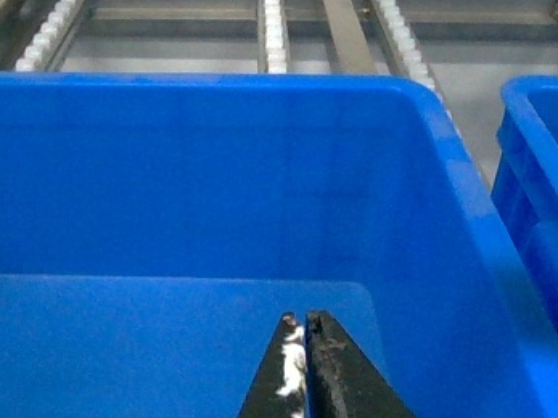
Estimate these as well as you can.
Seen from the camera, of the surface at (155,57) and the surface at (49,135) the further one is the surface at (155,57).
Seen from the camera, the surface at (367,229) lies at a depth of 0.43 m.
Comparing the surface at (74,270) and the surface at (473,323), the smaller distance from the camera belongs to the surface at (473,323).
